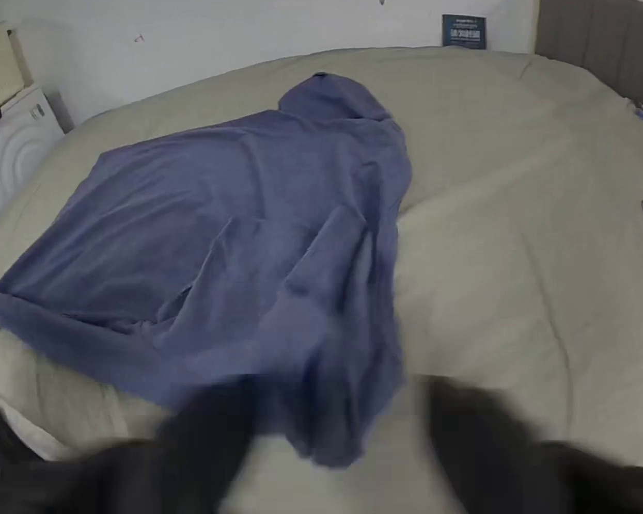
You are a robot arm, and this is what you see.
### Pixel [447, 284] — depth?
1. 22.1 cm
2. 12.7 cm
1. 22.1 cm

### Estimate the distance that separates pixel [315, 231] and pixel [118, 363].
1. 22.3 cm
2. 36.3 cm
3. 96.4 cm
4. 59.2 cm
1. 22.3 cm

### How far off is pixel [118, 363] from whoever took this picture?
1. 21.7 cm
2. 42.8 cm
1. 21.7 cm

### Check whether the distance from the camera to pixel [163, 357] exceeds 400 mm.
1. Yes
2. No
2. No

